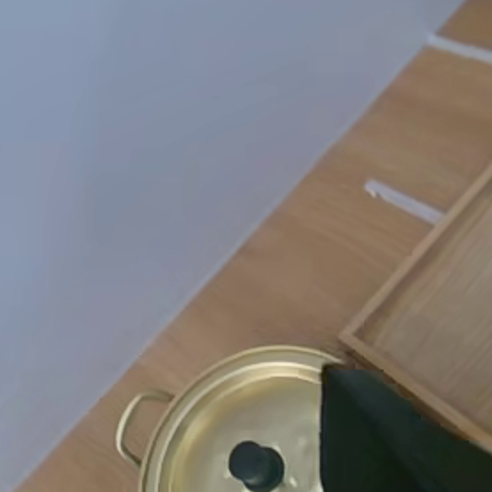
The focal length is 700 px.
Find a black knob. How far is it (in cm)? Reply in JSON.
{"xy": [258, 466], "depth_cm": 39.5}
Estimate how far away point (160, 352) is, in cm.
60.1
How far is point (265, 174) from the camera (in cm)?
61.0
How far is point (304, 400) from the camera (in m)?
0.44
